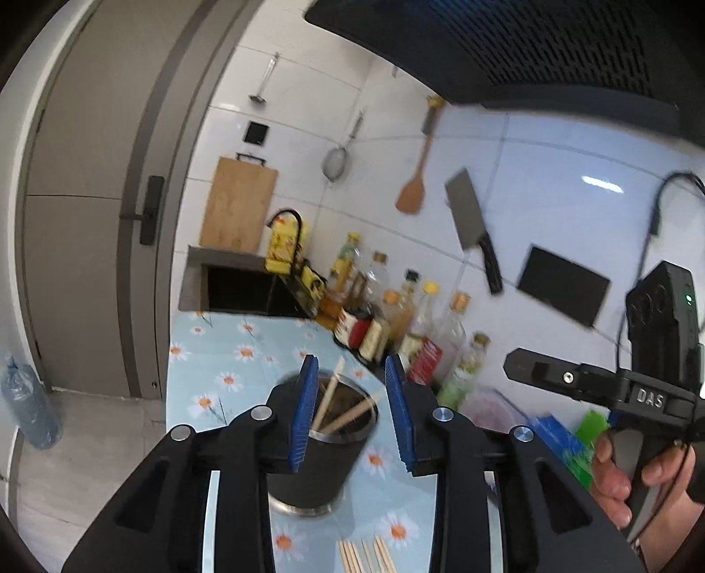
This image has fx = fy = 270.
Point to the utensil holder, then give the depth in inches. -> <324, 445>, 8.1 inches
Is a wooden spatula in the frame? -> Yes
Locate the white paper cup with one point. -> This photo doesn't show any white paper cup.
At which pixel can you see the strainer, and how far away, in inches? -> <337, 161>, 38.6 inches
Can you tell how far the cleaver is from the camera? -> 20.6 inches
